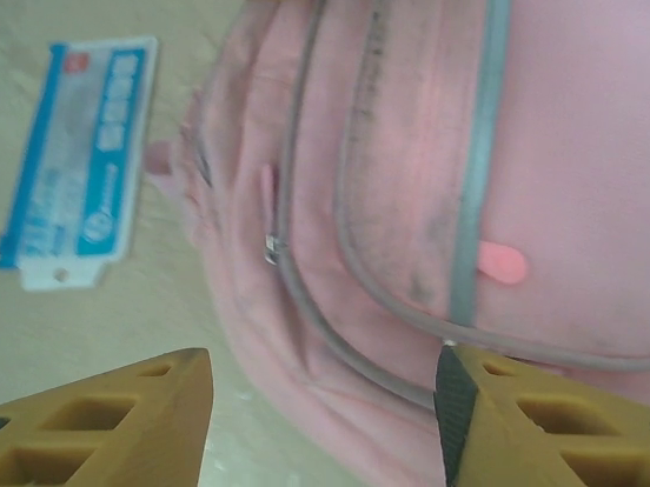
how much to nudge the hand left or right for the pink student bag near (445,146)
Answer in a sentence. Centering the tool tip on the pink student bag calls for a sideways translation of 0.047 metres to the right.
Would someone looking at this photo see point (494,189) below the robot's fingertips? No.
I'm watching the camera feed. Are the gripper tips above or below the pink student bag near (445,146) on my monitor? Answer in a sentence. In the photo, the gripper tips are below the pink student bag near (445,146).
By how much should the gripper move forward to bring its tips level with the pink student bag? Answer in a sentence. Counting only the direction the gripper points, the pink student bag is ahead of the jaw tips by 0.110 metres.
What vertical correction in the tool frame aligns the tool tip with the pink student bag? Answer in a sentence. In the gripper frame, the pink student bag's up/down displacement from the approach line is 0.008 metres up.
